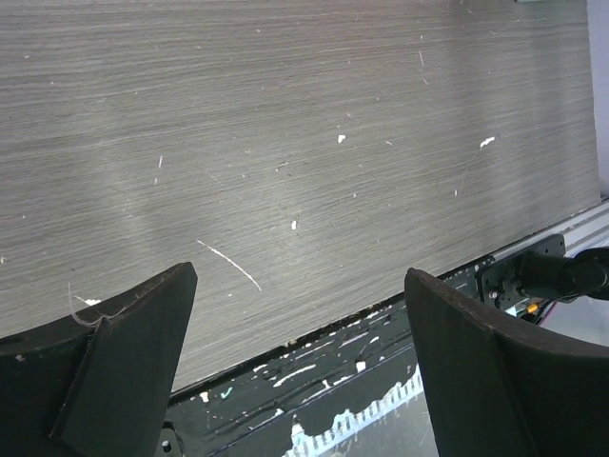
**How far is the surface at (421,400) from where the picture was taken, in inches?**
18.5 in

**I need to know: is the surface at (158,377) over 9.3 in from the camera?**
no

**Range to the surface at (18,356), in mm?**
58 mm

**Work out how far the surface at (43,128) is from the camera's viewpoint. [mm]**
278 mm

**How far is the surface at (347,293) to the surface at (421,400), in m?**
0.186 m

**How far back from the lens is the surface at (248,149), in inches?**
13.8 in

